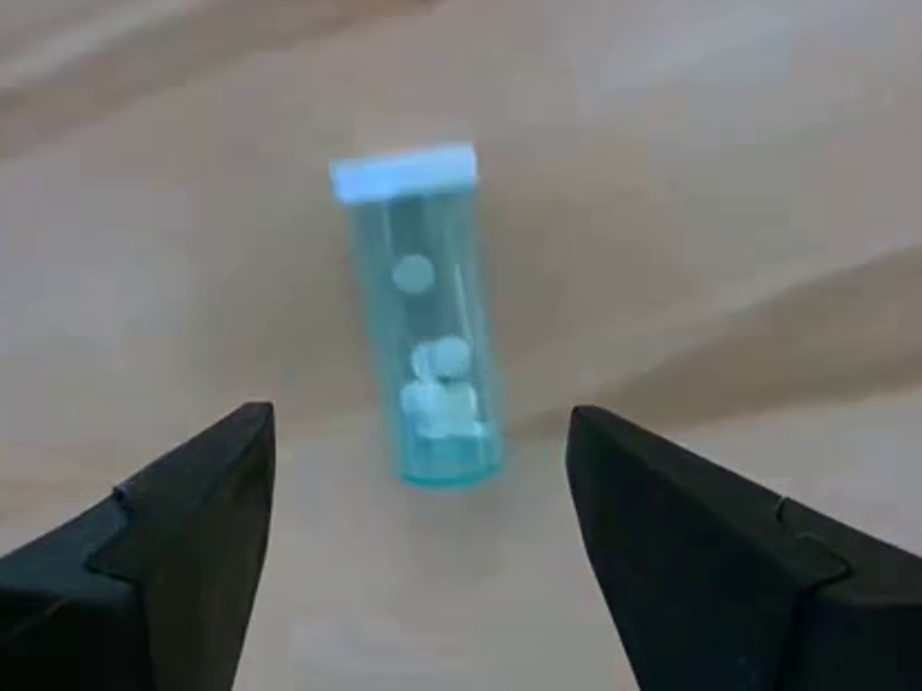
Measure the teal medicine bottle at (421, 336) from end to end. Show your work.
Physical size ~ 6.8 cm
Edges: (402, 154), (438, 485)
Size in pixels = sqrt((438 - 402)**2 + (485 - 154)**2) = 333 px
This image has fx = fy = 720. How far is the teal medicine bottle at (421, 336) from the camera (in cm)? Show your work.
Depth = focal length * physical size / size in pixels = 720 * 6.8 / 333 = 14.7 cm
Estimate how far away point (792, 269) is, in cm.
14.7
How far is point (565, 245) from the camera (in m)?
0.150
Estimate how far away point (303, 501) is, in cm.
16.6
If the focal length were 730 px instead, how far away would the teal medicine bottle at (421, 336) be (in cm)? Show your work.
Depth = focal length * physical size / size in pixels = 730 * 6.8 / 333 = 14.9 cm
